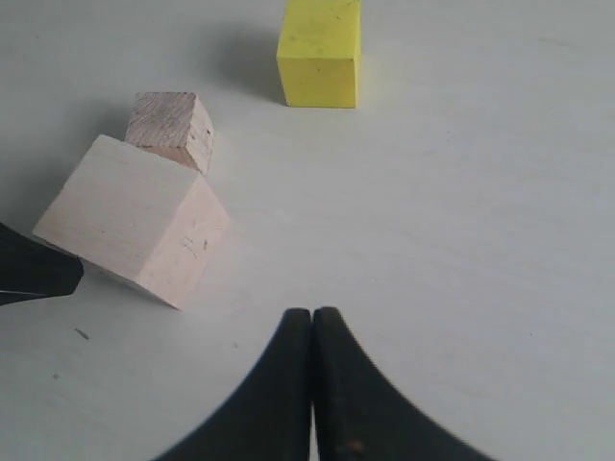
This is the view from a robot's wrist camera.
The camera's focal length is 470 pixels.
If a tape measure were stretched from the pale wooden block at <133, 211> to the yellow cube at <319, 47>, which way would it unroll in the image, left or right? Right
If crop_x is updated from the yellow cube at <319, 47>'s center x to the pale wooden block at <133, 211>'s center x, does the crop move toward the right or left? Left
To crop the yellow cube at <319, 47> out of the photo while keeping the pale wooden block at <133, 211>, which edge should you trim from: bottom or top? Top
